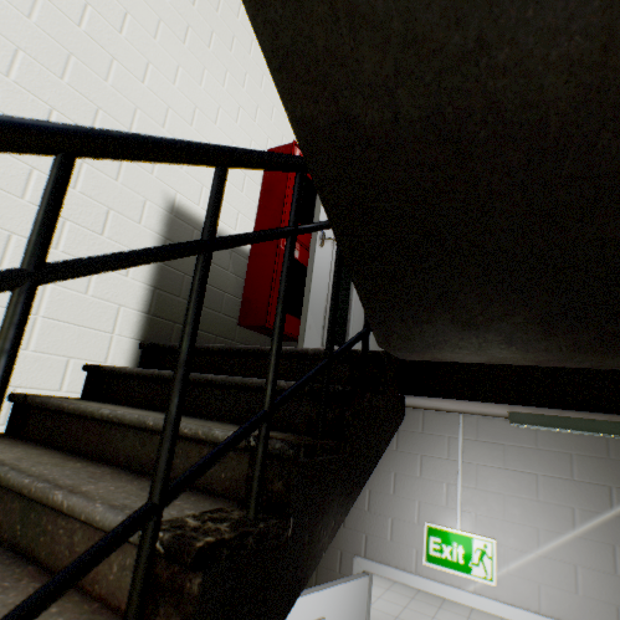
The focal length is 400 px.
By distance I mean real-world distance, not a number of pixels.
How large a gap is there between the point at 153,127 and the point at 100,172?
519 mm

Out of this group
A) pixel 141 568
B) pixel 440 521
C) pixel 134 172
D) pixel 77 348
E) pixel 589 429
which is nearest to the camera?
pixel 141 568

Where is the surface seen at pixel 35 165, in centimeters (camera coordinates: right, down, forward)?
(-130, -68, 186)

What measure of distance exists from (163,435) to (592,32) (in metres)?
1.05

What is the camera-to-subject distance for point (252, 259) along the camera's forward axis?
10.5ft

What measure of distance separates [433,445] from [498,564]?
841mm

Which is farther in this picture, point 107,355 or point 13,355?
point 107,355

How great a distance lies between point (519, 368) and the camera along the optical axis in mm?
1547

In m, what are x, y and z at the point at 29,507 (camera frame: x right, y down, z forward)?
(-0.73, 0.51, 1.03)

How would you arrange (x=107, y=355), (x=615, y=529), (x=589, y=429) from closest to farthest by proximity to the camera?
1. (x=589, y=429)
2. (x=107, y=355)
3. (x=615, y=529)

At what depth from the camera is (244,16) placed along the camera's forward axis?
323 centimetres

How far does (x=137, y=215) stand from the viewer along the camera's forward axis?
2.34 m

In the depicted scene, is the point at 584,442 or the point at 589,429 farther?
the point at 584,442

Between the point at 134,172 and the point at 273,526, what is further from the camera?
the point at 134,172

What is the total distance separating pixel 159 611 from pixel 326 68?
45.9 inches

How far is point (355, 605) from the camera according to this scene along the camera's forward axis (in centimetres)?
291

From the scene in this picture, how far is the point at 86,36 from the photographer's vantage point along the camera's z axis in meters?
2.08

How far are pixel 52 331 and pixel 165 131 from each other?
1.43 m

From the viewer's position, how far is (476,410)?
233cm

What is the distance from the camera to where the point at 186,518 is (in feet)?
2.85

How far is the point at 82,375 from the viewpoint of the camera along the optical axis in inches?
80.4

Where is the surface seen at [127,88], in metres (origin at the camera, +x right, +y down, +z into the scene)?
(-1.06, -1.29, 2.29)

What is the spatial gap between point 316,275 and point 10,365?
2.46 meters
